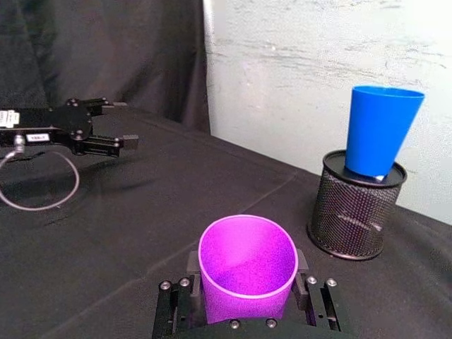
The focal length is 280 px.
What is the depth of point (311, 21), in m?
0.679
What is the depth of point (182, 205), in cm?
39.1
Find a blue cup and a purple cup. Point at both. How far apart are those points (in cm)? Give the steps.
Blue cup: at (383, 112), depth ≈ 24.6 cm
Purple cup: at (247, 253), depth ≈ 17.1 cm
Difference in the image plane ≈ 16.4 cm
Depth difference = 24.6 - 17.1 = 7.5 cm
Distance = √(difference in the image plane² + depth difference²) = √(16.4² + 7.5²) = 18.0 cm
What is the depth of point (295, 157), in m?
0.836
